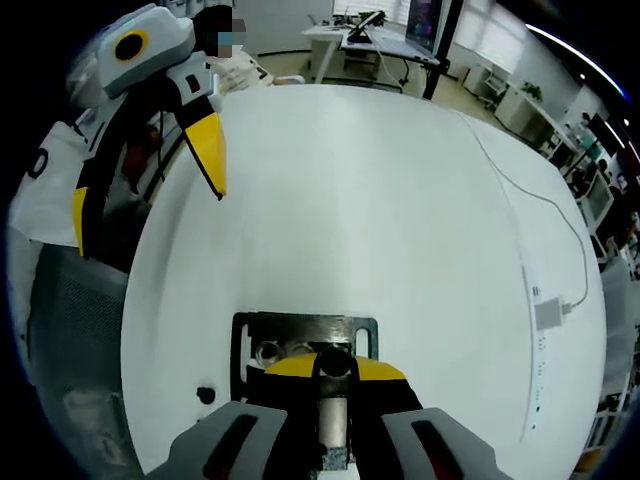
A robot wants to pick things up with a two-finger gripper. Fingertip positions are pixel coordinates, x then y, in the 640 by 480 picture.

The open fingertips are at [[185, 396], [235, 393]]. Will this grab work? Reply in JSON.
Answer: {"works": false, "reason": "slips"}

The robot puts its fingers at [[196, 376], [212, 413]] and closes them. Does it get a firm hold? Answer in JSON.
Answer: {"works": true}

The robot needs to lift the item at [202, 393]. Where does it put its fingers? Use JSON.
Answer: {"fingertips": [[196, 376], [217, 412]]}

